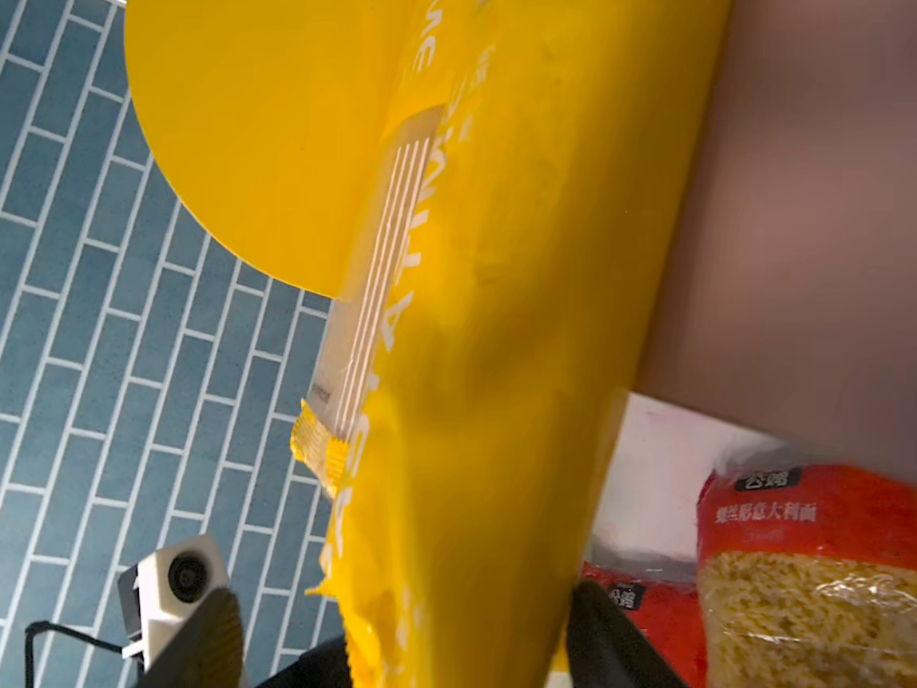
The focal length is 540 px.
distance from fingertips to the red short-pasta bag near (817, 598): 0.414 metres.
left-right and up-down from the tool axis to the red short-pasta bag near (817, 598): Right 0.287 metres, down 0.243 metres.
